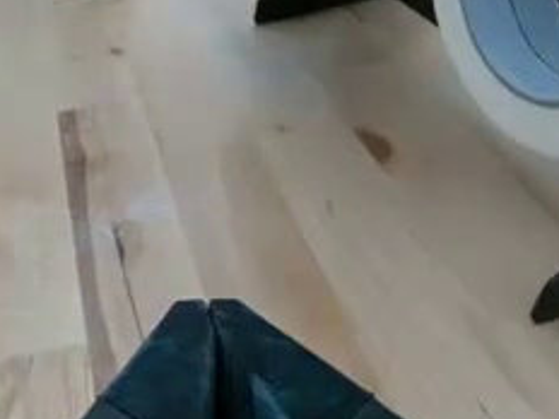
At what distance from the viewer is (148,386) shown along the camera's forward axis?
0.250 ft

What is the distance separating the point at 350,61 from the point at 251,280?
0.562 feet

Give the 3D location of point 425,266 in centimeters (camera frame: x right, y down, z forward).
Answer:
(5.0, 2.0, 29.4)

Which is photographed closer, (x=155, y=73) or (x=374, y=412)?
(x=374, y=412)

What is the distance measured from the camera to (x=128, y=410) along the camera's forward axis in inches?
2.77

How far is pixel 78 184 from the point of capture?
0.343m

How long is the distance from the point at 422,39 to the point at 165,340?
1.215ft

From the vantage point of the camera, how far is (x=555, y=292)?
0.269 metres

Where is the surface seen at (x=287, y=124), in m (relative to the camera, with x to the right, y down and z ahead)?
(0.003, -0.040, 0.373)

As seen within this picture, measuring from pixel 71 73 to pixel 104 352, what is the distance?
0.213 m

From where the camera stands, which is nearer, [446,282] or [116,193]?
[446,282]

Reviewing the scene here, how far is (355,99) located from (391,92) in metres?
0.018

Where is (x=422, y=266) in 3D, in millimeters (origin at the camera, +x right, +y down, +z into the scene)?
(49, 20, 294)

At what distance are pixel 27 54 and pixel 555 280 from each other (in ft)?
1.043

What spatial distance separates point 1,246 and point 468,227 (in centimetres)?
18.3

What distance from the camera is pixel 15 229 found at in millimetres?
317

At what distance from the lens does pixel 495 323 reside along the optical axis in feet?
0.891

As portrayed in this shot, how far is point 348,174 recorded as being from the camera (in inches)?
13.38

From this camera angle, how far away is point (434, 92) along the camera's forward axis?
39.0 cm

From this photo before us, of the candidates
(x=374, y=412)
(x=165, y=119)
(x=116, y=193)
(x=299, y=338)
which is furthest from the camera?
(x=165, y=119)

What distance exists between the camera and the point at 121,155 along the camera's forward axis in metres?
0.359

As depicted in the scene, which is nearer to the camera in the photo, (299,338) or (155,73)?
(299,338)

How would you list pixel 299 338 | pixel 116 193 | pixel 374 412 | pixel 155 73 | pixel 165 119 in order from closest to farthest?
pixel 374 412 → pixel 299 338 → pixel 116 193 → pixel 165 119 → pixel 155 73
